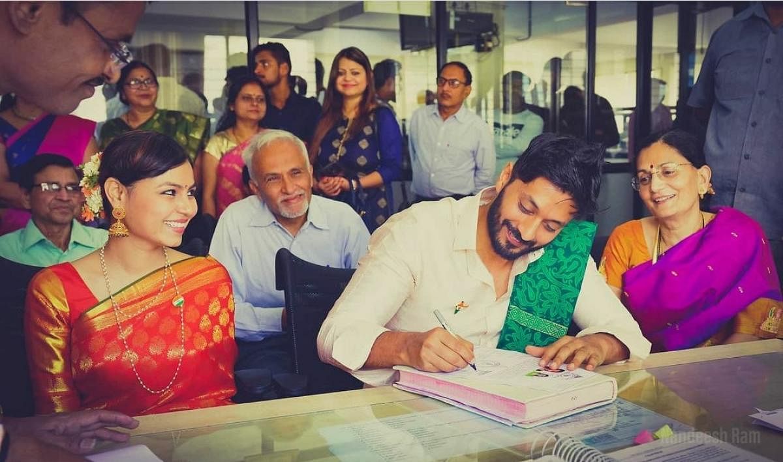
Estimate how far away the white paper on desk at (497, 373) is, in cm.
143.7
